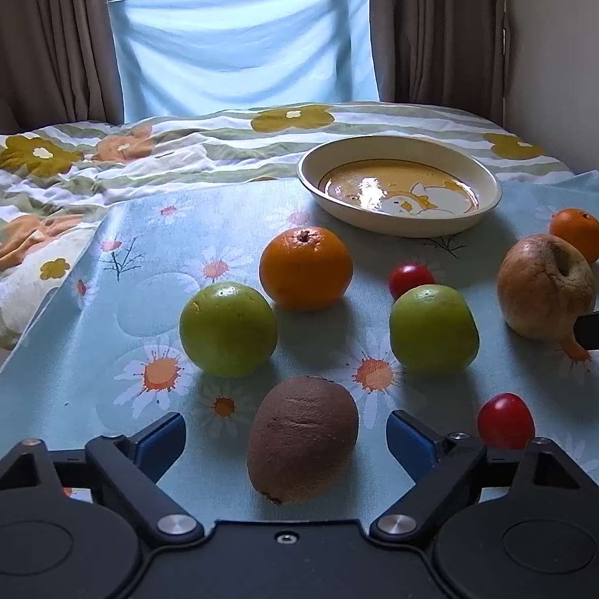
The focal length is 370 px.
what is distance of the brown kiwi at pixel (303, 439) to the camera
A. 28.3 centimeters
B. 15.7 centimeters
B. 15.7 centimeters
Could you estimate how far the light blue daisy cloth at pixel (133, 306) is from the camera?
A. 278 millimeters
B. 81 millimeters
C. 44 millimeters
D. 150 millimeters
A. 278 millimeters
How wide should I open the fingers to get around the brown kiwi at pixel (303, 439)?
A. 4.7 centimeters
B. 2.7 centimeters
A. 4.7 centimeters
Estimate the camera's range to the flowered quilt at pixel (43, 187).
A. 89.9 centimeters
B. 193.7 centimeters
A. 89.9 centimeters
